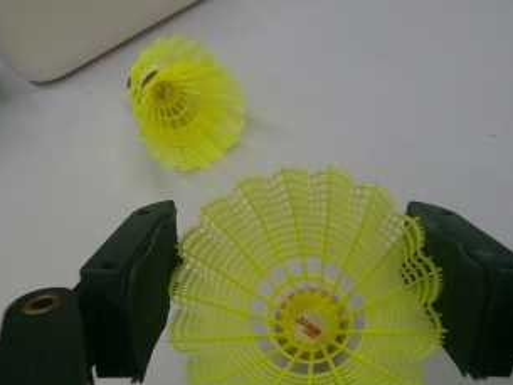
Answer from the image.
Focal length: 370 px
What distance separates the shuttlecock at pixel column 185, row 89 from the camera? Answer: About 242 mm from the camera.
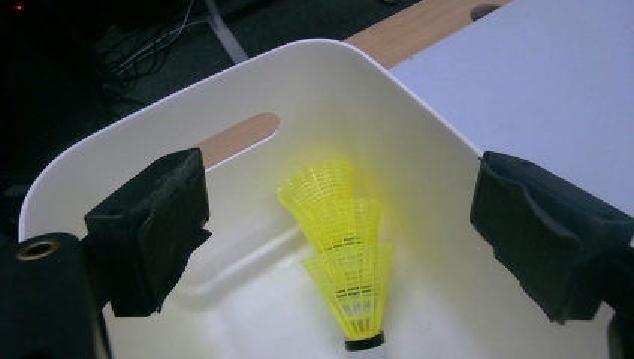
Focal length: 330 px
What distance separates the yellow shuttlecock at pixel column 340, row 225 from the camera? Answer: About 230 mm from the camera.
